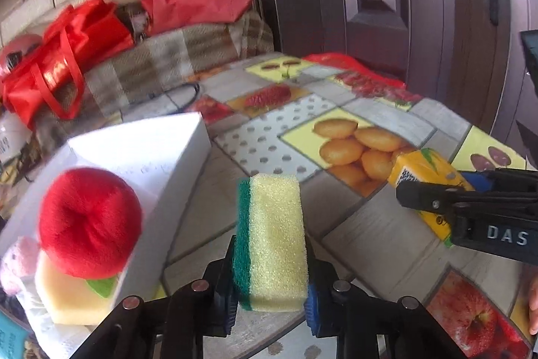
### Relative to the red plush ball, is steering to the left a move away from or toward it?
Toward.

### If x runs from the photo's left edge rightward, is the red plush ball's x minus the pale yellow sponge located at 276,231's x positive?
No.

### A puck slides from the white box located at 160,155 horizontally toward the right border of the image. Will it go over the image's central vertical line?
Yes.

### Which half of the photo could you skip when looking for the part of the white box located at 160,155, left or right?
Right.

